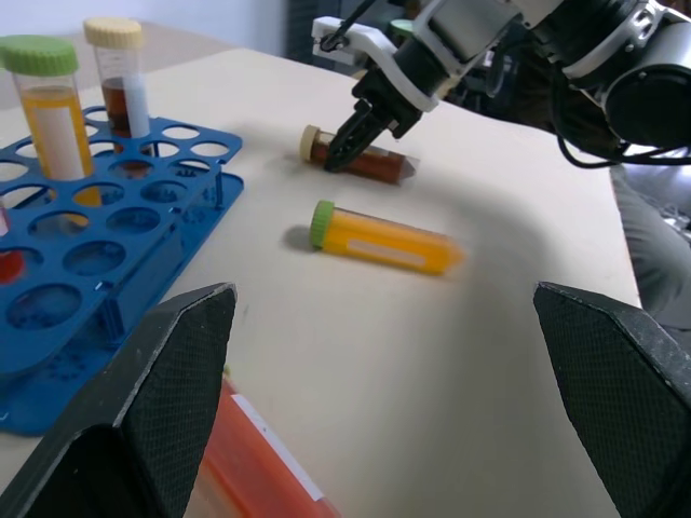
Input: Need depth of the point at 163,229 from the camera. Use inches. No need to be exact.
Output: The point at 163,229 sits about 9 in away.
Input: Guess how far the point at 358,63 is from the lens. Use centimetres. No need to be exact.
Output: The camera is 35 cm from the point at 358,63.
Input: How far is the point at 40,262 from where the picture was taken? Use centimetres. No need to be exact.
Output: It's about 21 cm away.
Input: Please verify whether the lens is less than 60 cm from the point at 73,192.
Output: yes
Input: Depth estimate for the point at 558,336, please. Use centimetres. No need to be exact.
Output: About 9 cm from the camera.
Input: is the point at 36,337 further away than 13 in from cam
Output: no
